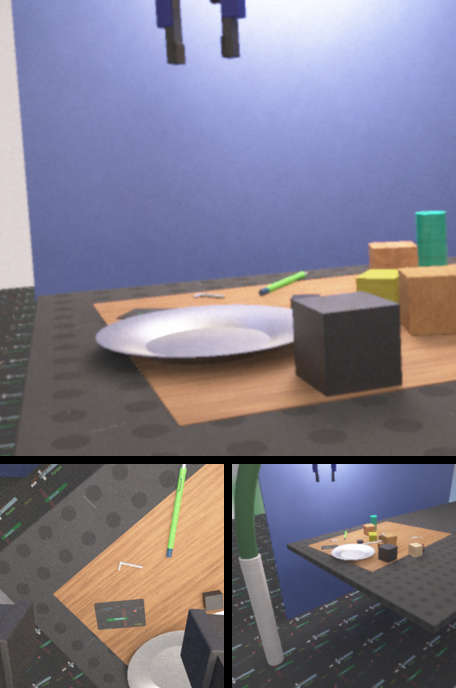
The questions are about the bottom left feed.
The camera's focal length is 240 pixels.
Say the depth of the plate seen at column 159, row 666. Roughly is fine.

0.46m

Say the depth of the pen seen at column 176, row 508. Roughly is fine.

0.35m

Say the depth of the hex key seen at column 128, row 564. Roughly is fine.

0.39m

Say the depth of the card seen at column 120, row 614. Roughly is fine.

0.43m

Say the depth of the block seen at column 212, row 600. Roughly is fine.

0.40m

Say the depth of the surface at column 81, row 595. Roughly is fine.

0.42m

